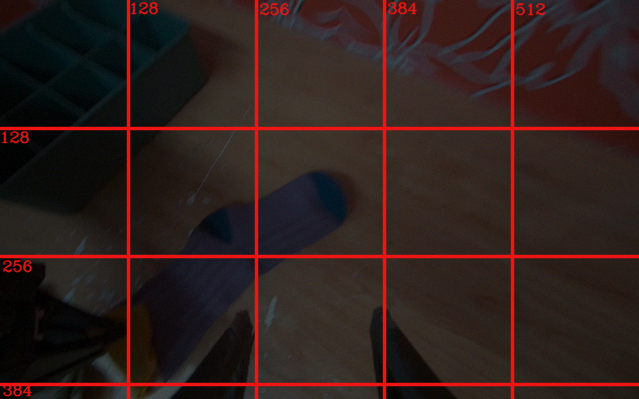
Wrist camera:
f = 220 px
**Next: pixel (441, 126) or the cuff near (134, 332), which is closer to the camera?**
The cuff near (134, 332)

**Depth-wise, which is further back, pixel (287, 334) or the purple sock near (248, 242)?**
The purple sock near (248, 242)

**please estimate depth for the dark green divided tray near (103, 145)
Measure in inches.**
11 in

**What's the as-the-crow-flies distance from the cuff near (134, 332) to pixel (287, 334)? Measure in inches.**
6 in

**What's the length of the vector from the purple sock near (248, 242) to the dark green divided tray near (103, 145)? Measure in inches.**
9 in

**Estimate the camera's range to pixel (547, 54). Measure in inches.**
12 in

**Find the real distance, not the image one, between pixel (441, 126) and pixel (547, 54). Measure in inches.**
6 in

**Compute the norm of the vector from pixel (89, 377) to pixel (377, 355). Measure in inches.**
12 in

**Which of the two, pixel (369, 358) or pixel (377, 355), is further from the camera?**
Pixel (369, 358)

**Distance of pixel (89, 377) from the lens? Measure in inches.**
9 in

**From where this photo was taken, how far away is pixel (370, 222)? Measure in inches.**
11 in

